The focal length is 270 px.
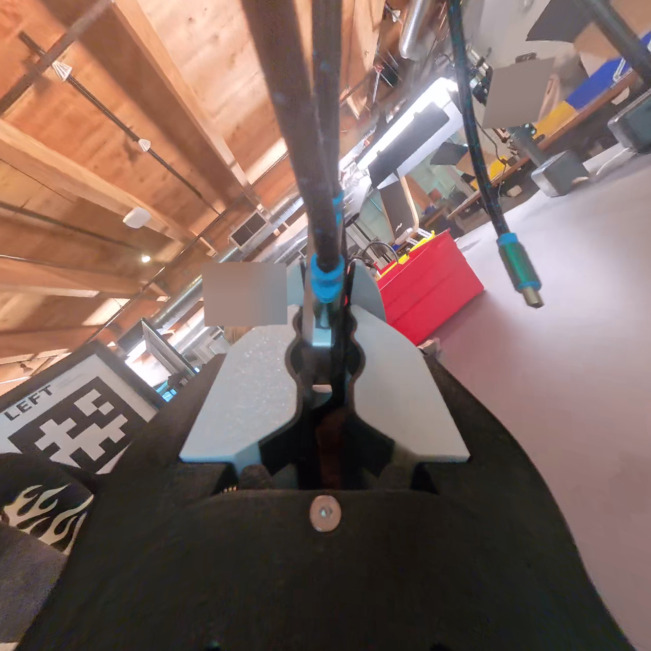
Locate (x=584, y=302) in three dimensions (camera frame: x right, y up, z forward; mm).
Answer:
(211, 19, 222)

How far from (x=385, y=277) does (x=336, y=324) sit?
1.677ft

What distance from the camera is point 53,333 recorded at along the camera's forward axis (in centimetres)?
417.6

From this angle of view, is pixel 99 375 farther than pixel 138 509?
Yes

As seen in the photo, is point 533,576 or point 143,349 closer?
point 533,576

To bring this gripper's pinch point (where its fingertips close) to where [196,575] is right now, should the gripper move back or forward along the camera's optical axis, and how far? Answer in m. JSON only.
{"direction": "back", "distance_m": 0.102}

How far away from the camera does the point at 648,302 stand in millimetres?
177

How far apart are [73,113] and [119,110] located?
0.36 metres

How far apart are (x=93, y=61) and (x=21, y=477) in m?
3.19

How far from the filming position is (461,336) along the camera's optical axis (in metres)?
0.34

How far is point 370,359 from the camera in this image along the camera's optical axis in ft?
0.30

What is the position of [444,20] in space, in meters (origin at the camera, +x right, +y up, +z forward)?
(1.646, 4.216, 3.771)

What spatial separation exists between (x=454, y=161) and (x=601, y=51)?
119.1 cm

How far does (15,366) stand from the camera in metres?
4.20

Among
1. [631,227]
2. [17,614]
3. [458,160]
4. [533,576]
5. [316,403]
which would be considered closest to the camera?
[533,576]

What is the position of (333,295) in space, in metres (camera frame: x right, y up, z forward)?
(0.003, 0.011, 0.098)

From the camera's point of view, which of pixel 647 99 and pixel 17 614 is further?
pixel 647 99

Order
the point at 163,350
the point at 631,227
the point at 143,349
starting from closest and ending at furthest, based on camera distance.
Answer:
the point at 631,227 → the point at 163,350 → the point at 143,349

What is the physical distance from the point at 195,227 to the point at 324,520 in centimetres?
550.8

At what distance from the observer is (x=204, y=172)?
12.725 feet

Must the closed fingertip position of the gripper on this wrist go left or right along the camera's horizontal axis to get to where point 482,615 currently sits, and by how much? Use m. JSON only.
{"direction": "right", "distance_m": 0.023}

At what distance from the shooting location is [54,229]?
9.655ft

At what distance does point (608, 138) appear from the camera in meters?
1.66

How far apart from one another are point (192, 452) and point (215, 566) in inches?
1.03

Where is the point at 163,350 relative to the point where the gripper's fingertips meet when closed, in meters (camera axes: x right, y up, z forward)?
(-0.440, -0.075, 0.598)

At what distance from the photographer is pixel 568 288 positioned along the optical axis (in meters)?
0.25

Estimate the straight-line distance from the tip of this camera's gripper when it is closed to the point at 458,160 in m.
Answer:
3.01
